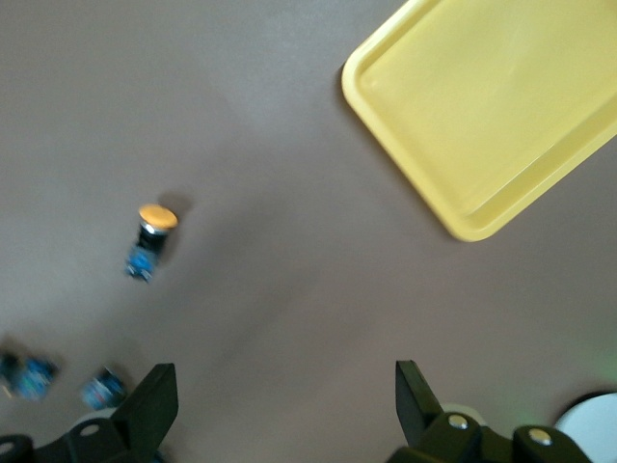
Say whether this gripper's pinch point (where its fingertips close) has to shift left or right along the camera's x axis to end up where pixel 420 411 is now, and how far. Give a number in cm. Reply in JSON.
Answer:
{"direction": "right", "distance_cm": 4.5}

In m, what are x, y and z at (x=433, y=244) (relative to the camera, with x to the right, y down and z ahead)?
(0.154, 0.014, 0.470)

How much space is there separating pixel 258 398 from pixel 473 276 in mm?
336

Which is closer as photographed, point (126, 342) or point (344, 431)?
point (126, 342)

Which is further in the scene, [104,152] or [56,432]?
[56,432]

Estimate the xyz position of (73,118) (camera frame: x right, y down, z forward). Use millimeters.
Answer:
(-250, -121, 390)

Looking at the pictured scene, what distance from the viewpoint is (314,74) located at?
39.8 cm

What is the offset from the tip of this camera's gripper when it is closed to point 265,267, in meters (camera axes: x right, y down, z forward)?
(-0.045, -0.017, 0.296)

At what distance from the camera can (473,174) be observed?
17.59 inches

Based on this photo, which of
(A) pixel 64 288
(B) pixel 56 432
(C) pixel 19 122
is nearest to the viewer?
(C) pixel 19 122

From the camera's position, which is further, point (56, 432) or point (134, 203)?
point (56, 432)

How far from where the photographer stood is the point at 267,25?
1.246ft

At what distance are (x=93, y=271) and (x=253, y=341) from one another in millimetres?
212

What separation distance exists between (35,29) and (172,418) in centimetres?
41.1

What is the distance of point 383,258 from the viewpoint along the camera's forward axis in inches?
18.49

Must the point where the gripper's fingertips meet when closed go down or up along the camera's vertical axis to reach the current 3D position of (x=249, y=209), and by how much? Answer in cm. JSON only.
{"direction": "up", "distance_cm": 8.7}

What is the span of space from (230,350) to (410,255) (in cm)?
26.4

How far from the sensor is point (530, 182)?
1.442ft

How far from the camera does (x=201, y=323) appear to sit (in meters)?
0.475

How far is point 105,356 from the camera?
0.477 metres

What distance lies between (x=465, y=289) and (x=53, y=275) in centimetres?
51.4

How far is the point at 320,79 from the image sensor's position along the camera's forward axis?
400 mm

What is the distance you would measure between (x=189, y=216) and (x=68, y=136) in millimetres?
149

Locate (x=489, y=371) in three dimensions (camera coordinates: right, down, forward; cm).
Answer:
(25.9, 20.1, 53.7)

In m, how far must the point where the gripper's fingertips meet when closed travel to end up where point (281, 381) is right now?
0.377

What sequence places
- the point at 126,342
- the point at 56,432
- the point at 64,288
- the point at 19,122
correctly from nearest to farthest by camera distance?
the point at 19,122 < the point at 64,288 < the point at 126,342 < the point at 56,432

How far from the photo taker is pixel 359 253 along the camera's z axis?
18.28 inches
